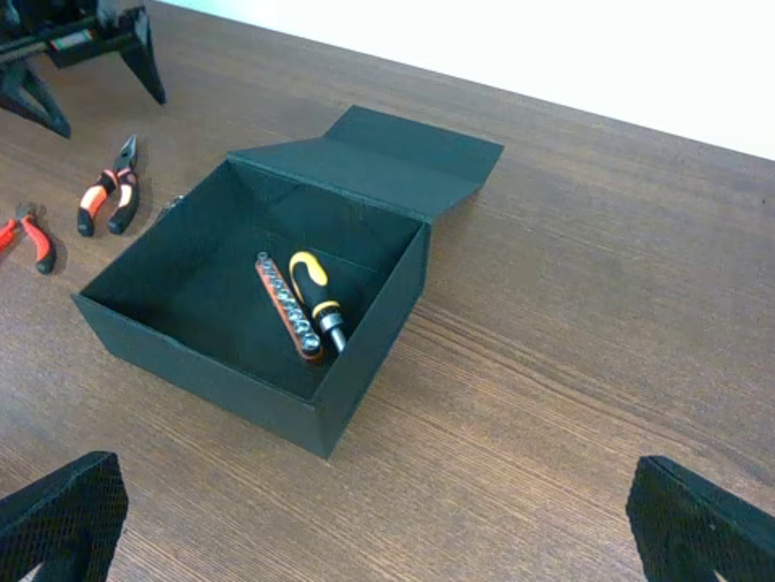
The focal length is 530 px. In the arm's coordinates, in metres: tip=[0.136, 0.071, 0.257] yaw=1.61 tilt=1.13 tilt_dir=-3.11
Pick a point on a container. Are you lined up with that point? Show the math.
Container: pixel (212, 364)
Spot straight below the gripper: below the image
Offset right in the image ≈ -0.105 m
Offset up in the image ≈ 0.145 m
Image right, in the arm's axes = (cos(yaw), sin(yaw)) = (cos(1.61), sin(1.61)) = (-0.039, 0.999)
Image up, in the arm's axes = (-sin(yaw), cos(yaw)) = (-0.999, -0.039)
Move = offset right × image right + offset up × image up = -0.105 × (-0.039, 0.999) + 0.145 × (-0.999, -0.039) = (-0.141, -0.111) m
Target = tip + move = (0.136, 0.071) + (-0.141, -0.111) = (-0.005, -0.040) m
Distance to move = √((-0.141)² + (-0.111)²) = 0.179 m
Lined up (within 0.02 m)? 0.179 ≥ 0.02, so no
